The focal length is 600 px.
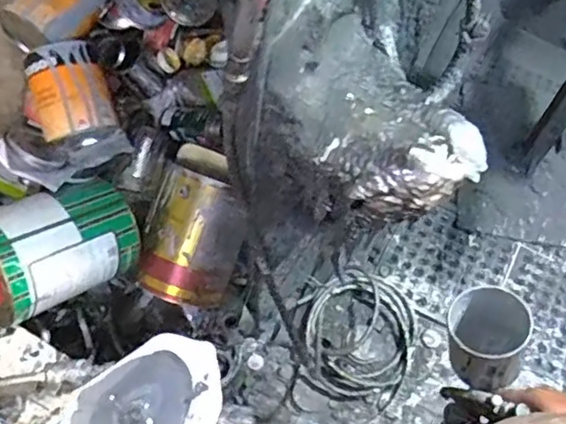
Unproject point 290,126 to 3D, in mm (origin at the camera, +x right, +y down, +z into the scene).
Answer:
(9, -94, 656)

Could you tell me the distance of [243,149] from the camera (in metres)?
0.712

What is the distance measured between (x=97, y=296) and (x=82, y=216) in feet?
0.813

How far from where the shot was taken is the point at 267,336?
1475 millimetres

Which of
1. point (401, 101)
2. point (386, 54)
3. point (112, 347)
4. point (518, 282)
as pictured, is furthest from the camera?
point (518, 282)

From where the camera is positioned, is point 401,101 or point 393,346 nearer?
point 401,101

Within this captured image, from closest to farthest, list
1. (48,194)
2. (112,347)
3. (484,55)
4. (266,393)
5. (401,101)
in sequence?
(401,101) < (48,194) < (112,347) < (266,393) < (484,55)

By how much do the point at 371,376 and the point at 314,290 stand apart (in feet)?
0.828

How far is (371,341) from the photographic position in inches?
58.46

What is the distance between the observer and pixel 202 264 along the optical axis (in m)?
0.956

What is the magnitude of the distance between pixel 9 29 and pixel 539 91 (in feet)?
5.569

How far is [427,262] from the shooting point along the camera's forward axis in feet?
5.262

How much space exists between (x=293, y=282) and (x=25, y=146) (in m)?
0.806

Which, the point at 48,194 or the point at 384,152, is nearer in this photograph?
the point at 384,152

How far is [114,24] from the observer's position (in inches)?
40.41

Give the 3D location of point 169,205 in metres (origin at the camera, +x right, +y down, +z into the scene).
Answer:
(-0.178, -0.010, 0.944)

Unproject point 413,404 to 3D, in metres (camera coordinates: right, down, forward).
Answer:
(0.316, 0.463, 1.431)

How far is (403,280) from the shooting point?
5.151ft

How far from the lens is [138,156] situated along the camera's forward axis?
93.3cm

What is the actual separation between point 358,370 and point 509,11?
135.2 cm

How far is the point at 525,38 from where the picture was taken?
6.914ft

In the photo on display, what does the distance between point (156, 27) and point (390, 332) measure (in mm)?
923

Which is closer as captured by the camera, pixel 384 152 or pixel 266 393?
pixel 384 152
